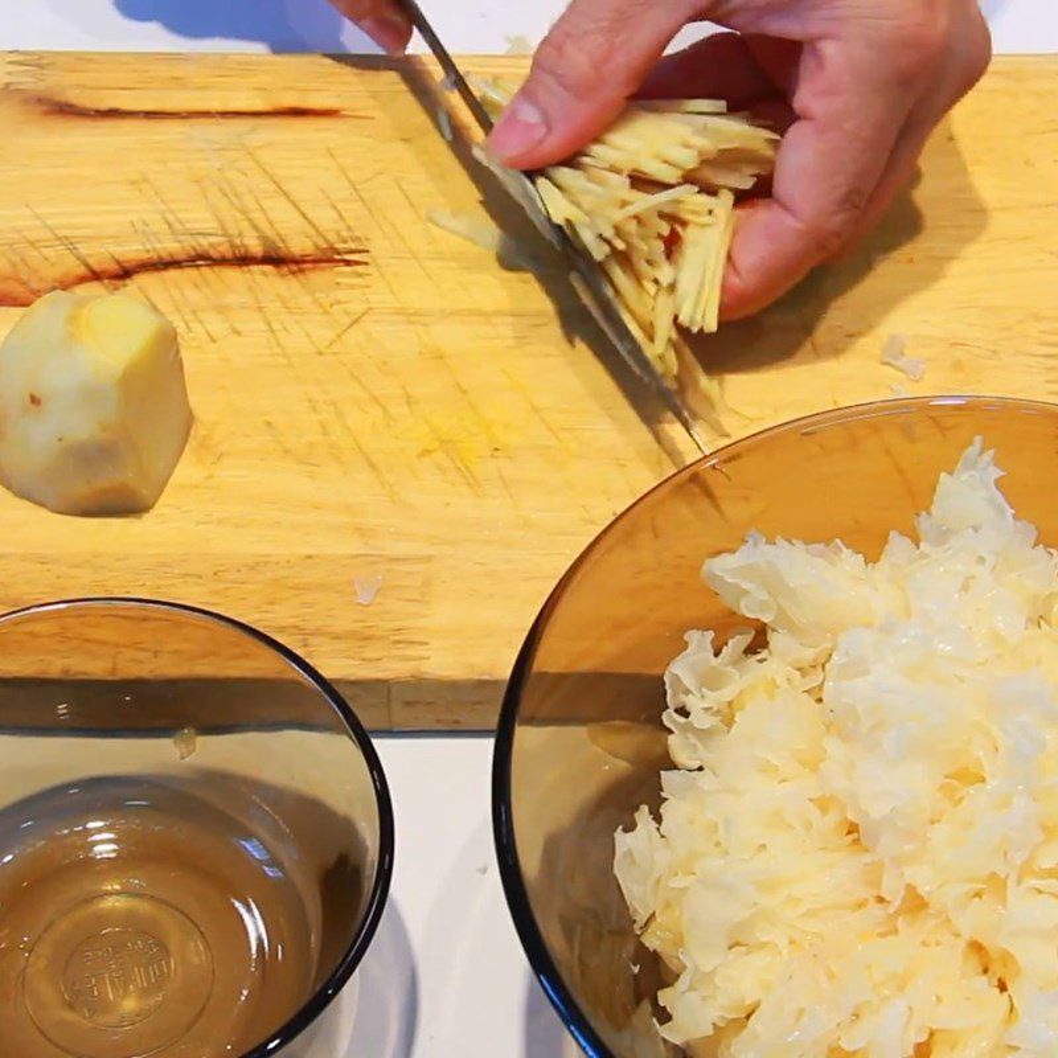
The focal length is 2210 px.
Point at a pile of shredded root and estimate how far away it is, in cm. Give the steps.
Position in the image: (657, 208)
Edge pixels: (639, 102), (673, 374)
Size in the image = √((673 − 639)² + (374 − 102)²) = 274 px
True size ≈ 7.5 cm
Depth = focal length × true size / size in the image = 2210 × 7.5 / 274 = 60.5 cm
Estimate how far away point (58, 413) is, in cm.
57.0
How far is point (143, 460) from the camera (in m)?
0.576
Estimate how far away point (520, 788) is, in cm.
47.2
